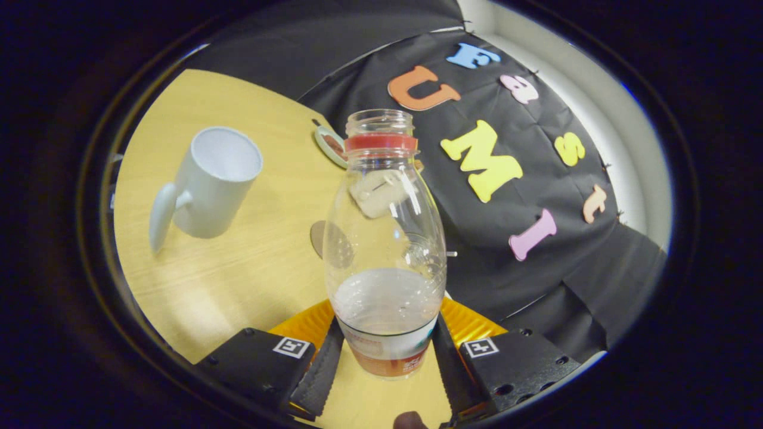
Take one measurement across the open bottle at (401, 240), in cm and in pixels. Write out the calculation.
Actual span: about 6.1 cm
Edges: (322, 251), (444, 235)
Span in the image = sqrt((444 - 322)^2 + (251 - 235)^2) = 123 px
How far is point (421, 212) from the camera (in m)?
0.086
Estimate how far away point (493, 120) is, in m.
0.709
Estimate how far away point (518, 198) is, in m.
0.728
